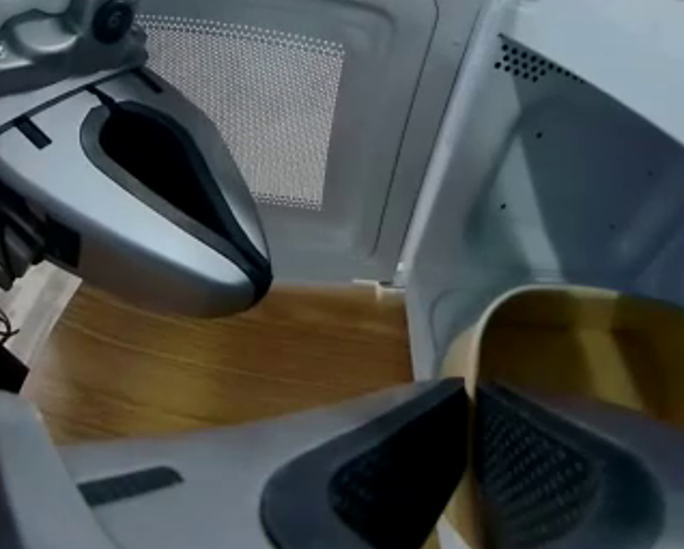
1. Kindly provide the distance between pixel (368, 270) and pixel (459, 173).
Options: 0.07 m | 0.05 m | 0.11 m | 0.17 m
0.11 m
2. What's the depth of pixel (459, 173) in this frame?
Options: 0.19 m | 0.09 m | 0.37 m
0.19 m
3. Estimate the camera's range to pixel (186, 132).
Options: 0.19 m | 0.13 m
0.13 m
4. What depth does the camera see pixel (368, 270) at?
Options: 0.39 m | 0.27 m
0.27 m
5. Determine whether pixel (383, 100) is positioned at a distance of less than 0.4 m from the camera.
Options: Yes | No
Yes
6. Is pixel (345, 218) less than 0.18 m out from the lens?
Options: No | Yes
No
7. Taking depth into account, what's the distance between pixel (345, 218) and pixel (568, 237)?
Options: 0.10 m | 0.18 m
0.18 m
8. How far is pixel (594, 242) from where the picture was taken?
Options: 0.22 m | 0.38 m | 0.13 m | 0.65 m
0.22 m
